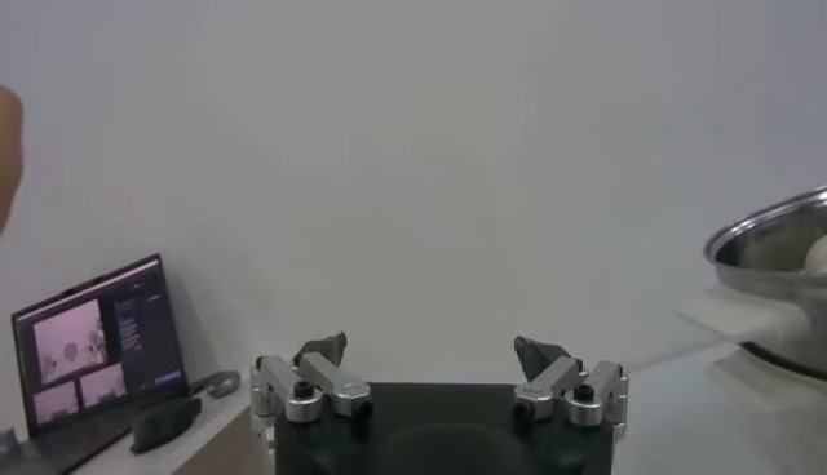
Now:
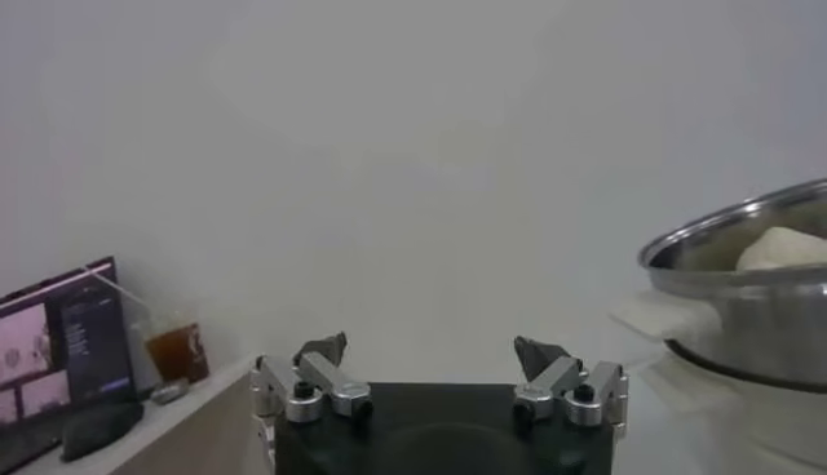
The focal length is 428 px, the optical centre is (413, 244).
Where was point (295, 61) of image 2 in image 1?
[332, 56]
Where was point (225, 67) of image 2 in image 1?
[263, 64]
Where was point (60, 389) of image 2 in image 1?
[116, 381]
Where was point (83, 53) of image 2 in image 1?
[124, 55]
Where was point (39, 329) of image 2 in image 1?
[94, 324]
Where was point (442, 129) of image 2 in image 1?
[482, 121]
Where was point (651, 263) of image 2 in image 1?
[717, 258]
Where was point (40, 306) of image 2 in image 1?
[94, 302]
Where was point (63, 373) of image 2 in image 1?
[119, 366]
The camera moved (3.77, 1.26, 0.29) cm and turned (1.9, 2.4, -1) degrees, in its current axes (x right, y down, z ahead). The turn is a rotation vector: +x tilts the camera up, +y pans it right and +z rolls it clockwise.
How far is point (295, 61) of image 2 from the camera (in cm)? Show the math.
In image 1: (332, 56)
Lens distortion: small
With the camera's turn undone = (332, 56) rotated by (-1.9, -2.4, 1) degrees = (318, 70)
Shift in x = 318 - 295 = 23 px
Pixels from centre = 318 - 413 = -95 px
Depth = (focal length · move right - pixels from centre · move ahead) / shift = (428 · 3.77 - (-95) · 0.29) / 23 = (1613.56 - (-27.55)) / 23 = 1641.11 / 23 = 71.4 cm
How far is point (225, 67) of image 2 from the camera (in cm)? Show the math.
In image 1: (263, 64)
Lens distortion: small
With the camera's turn undone = (263, 64) rotated by (-1.9, -2.4, 1) degrees = (248, 75)
Shift in x = 248 - 225 = 23 px
Pixels from centre = 248 - 413 = -165 px
Depth = (focal length · move right - pixels from centre · move ahead) / shift = (428 · 3.77 - (-165) · 0.29) / 23 = (1613.56 - (-47.85)) / 23 = 1661.41 / 23 = 72.2 cm
